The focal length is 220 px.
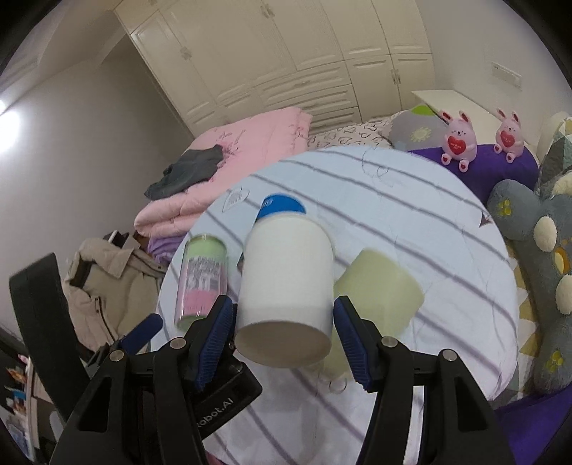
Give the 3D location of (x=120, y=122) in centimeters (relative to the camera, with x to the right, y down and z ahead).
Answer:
(-208.2, -158.1, 193.2)

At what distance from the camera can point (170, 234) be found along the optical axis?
40.85 inches

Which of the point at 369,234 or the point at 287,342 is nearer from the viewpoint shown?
the point at 287,342

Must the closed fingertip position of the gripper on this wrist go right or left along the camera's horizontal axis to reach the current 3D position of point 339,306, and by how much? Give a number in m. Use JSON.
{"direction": "right", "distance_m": 0.028}

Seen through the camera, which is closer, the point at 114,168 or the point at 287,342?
the point at 287,342

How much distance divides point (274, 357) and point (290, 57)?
1907 millimetres

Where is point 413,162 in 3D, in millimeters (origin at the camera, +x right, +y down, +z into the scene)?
(221, -140, 305)

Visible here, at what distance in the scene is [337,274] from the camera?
9.74 inches

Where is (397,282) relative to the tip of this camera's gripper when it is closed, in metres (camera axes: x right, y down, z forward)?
(0.083, -0.009, 0.016)

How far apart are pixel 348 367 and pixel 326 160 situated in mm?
357

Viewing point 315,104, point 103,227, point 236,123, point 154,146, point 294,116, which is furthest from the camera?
point 154,146

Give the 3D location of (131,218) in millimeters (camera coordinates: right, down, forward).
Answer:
(-1803, -326, 2183)

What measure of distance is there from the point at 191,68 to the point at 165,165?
1.681 m

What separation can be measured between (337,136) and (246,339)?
1450mm

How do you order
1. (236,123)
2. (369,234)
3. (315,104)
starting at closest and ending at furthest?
(369,234), (236,123), (315,104)

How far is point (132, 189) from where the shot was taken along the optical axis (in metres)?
2.213

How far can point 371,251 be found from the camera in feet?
0.554

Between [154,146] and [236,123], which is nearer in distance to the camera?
[236,123]

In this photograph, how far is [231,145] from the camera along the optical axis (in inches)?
42.83

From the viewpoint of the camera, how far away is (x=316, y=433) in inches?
5.74

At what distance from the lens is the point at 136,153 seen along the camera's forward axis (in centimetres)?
224.4

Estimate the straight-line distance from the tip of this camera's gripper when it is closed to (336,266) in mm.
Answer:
141

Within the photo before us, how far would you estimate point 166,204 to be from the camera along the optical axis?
37.33 inches

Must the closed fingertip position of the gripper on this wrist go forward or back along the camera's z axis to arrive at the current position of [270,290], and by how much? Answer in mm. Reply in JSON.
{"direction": "back", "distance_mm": 21}

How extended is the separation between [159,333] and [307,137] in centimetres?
115.8

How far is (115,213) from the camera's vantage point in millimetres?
1977

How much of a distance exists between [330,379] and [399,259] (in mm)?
148
